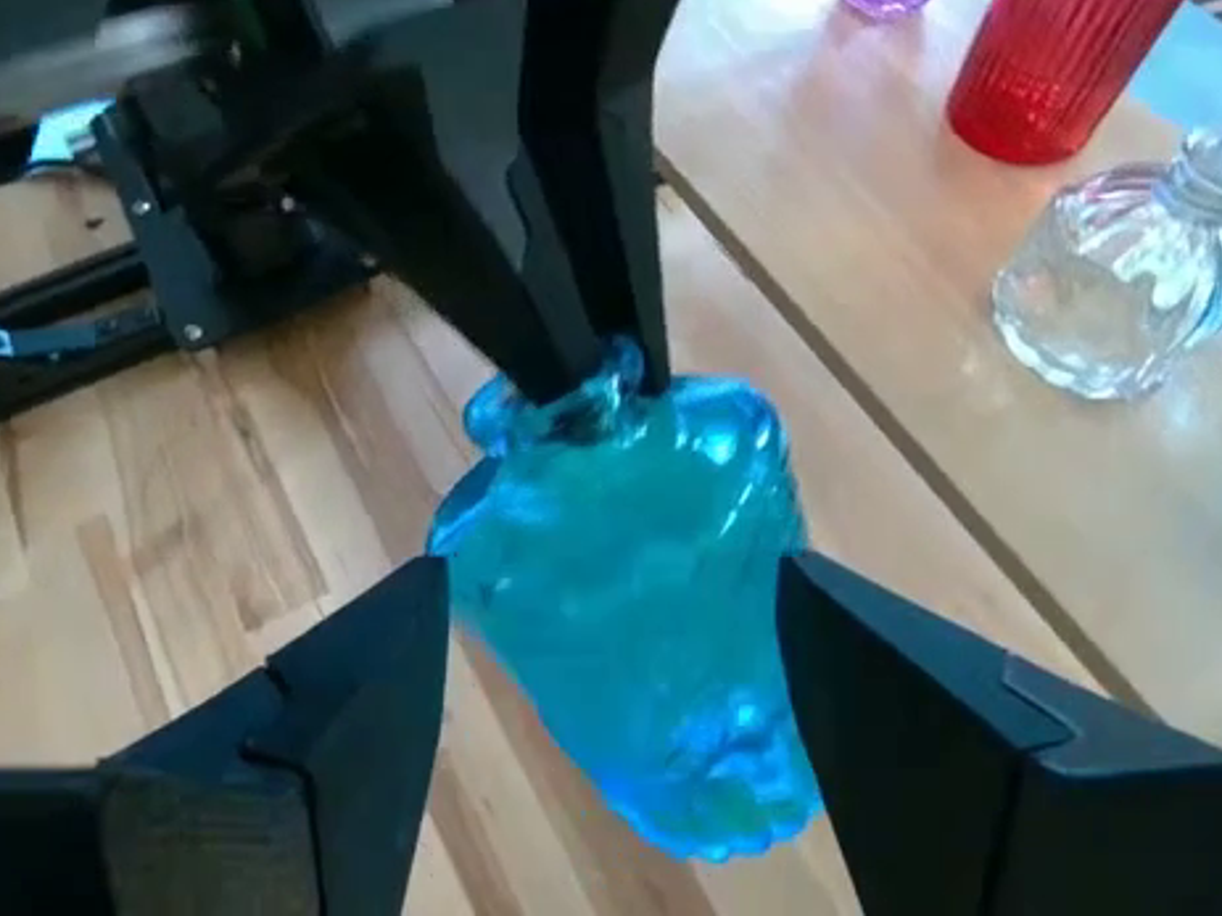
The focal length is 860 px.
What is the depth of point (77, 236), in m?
0.540
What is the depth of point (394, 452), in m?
0.459
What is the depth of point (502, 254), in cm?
13.1
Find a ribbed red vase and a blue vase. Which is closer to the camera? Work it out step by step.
Ribbed red vase: pixel (1078, 17), depth ≈ 29.9 cm
Blue vase: pixel (613, 531), depth ≈ 13.5 cm
Compare the depths: 13.5 < 29.9
Closer: blue vase
